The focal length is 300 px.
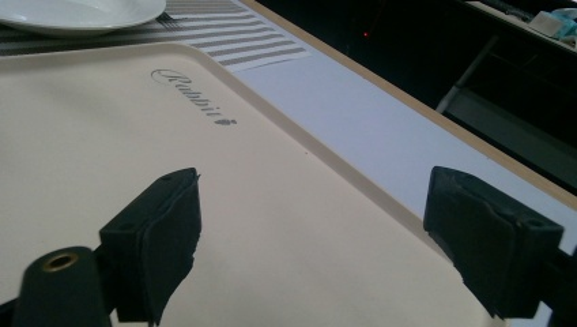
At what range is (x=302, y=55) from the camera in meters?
0.436

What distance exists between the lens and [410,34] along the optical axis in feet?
5.379

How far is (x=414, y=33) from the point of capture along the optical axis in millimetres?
1620

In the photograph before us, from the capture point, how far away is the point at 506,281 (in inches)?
2.59

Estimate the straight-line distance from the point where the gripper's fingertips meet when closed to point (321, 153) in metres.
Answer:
0.156

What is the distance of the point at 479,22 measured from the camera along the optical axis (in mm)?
973

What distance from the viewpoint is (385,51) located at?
5.801 feet

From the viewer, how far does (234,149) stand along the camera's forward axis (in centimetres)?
24.3

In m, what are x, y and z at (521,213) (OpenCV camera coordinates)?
(0.053, 0.011, 0.066)

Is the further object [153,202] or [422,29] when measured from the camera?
[422,29]

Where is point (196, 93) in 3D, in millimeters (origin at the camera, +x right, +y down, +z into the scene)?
(-88, -67, 283)

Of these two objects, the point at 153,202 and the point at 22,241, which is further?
the point at 22,241

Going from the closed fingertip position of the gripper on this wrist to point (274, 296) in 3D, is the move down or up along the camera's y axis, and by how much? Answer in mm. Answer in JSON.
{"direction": "down", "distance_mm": 68}

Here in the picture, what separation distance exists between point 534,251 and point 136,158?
215mm

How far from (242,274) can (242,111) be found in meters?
0.163

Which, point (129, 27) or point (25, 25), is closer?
point (25, 25)

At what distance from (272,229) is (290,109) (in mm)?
158

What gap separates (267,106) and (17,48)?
22.3 cm

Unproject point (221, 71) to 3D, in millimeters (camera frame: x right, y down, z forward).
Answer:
(-71, -97, 312)

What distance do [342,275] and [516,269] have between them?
0.135 meters

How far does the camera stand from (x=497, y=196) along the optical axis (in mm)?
74

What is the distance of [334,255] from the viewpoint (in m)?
0.198

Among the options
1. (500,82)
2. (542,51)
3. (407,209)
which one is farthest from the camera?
(500,82)

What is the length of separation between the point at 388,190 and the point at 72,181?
0.789ft

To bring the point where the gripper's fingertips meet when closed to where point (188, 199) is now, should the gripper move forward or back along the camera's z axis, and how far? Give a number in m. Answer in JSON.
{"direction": "back", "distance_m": 0.030}

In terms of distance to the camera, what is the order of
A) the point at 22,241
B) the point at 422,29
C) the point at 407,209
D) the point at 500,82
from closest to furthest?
the point at 22,241 < the point at 407,209 < the point at 500,82 < the point at 422,29

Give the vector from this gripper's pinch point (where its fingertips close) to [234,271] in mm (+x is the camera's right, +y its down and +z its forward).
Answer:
(-39, 56, 57)
